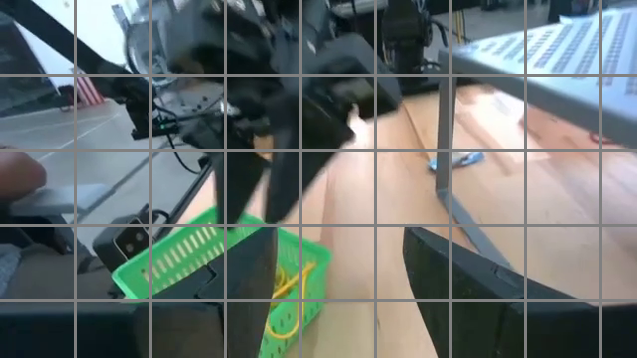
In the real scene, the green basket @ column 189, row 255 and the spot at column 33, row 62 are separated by 556.3 cm, point to point.
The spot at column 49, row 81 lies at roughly 435.9 cm from the camera.
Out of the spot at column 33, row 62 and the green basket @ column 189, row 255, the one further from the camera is the spot at column 33, row 62.
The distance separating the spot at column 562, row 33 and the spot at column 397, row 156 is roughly 23.0 cm.
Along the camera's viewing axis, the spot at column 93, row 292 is 59.6 cm out.
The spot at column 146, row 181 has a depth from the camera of 249.2 cm.
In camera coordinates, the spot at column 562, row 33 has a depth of 25.9 cm.
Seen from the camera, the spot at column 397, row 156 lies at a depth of 45.4 cm.
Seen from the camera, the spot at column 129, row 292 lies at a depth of 23.7 cm.
